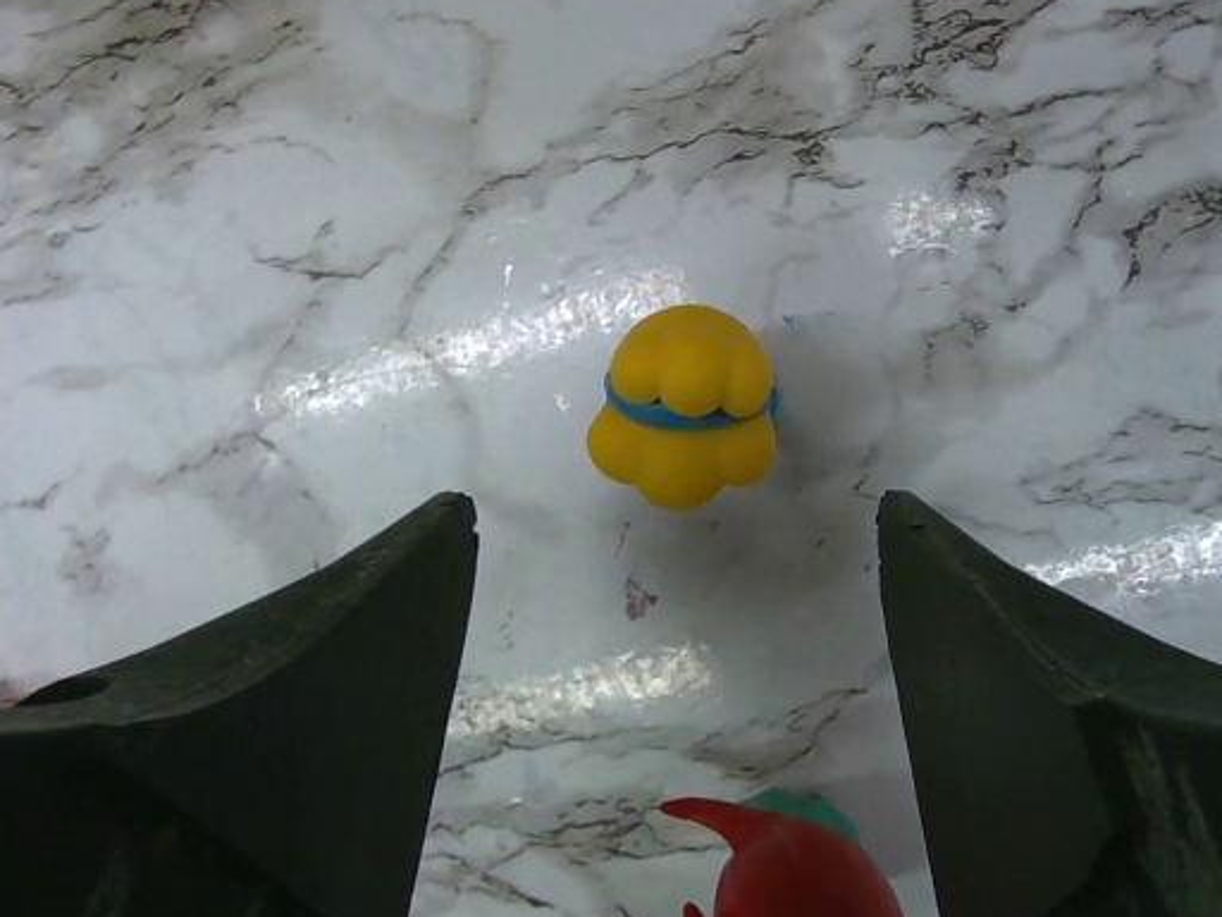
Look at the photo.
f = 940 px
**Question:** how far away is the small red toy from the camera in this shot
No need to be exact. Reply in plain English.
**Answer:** Looks like 15 centimeters.

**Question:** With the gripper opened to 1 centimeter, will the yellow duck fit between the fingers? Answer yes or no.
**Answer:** no

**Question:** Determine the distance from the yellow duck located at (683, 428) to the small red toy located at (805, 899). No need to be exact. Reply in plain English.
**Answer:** The distance is about 8 centimeters.

